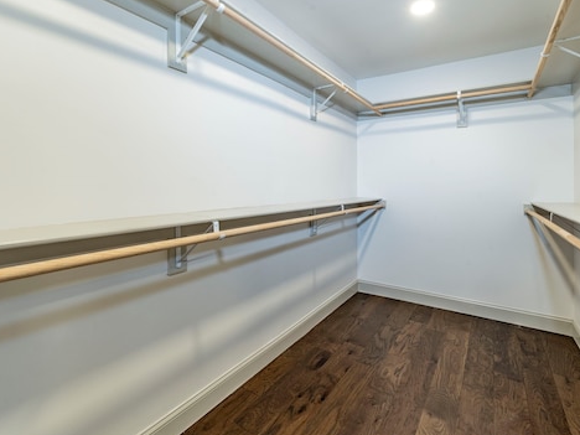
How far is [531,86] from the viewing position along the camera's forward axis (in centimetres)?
180

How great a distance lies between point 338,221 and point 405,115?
128 cm

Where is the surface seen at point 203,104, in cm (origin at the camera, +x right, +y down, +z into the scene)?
(-44, -61, 154)

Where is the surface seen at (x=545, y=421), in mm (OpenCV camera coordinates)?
(1338, 1059, 1352)

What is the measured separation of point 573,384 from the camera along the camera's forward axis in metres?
1.55

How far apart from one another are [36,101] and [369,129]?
8.56 feet

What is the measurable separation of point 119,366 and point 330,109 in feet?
7.66

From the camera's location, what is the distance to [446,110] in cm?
242

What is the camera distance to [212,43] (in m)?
1.53

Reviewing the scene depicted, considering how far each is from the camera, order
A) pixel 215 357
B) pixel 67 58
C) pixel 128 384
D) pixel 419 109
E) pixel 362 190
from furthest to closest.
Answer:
pixel 362 190
pixel 419 109
pixel 215 357
pixel 128 384
pixel 67 58

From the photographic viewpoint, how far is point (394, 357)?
198cm

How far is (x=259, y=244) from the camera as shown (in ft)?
6.24

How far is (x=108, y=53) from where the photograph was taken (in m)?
1.21

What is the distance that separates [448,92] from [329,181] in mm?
1395

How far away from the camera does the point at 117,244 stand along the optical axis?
1.22 metres

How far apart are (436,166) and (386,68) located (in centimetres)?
109

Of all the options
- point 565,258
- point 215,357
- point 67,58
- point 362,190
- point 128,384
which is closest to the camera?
point 67,58

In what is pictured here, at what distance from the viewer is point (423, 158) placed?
2616 mm

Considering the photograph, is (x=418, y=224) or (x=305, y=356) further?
(x=418, y=224)

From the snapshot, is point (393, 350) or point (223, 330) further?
point (393, 350)

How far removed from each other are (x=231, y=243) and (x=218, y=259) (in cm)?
12

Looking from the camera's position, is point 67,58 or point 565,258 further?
point 565,258

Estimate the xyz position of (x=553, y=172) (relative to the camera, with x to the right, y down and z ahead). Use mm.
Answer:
(2164, -367, 2004)
